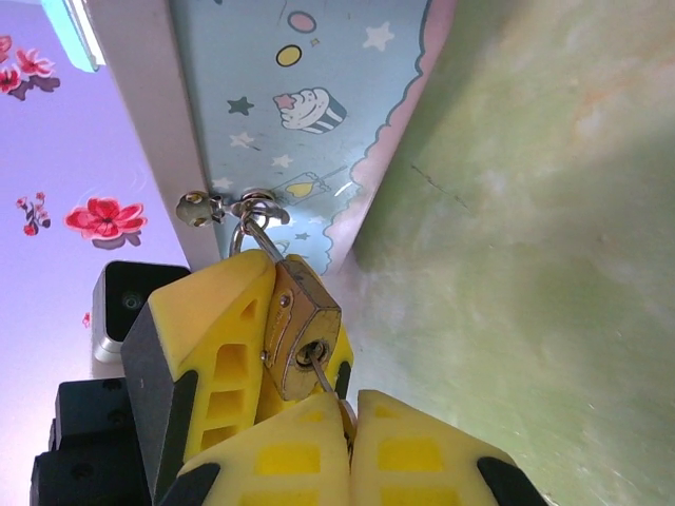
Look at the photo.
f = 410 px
How far off is the hasp seen at (255,206) from whoever took this picture, in cm?
=> Estimated at 14.1 cm.
the depth at the padlock seen at (301,322), in cm?
=> Estimated at 10.2 cm.
How far off is the table seen at (548,211) from whoever took this picture, in cm?
=> Estimated at 10.1 cm.
Distance, the table seen at (548,211) to the padlock seen at (301,322), in cm?
=> Roughly 6.7 cm in a straight line.
Camera-to-key seen at (324,383) range, in cm?
=> 10.8 cm or so.
Compute the depth of the tin seen at (296,105) in camera coordinates. Answer in cm.
=> 10.8 cm.
